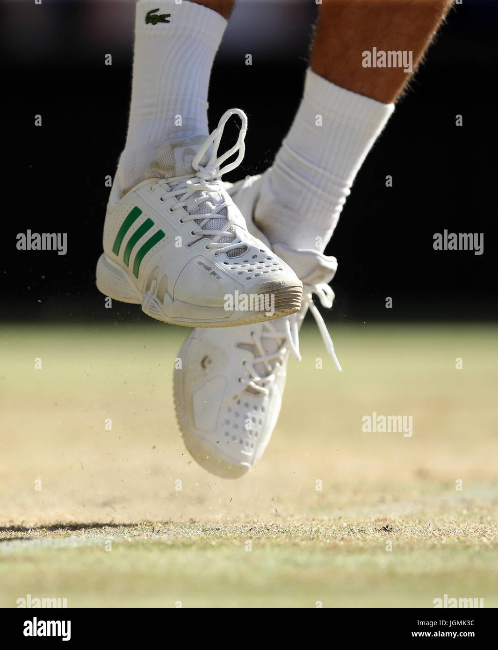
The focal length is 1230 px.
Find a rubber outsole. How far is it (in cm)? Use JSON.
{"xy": [153, 307], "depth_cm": 113.7}
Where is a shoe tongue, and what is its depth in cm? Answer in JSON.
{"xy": [176, 158], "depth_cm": 116.4}
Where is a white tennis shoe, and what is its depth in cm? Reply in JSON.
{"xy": [244, 366], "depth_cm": 125.6}
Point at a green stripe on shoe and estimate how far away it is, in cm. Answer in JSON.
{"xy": [126, 228], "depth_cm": 119.3}
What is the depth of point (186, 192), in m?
1.164
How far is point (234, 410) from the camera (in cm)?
124.8
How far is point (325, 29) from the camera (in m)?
1.220
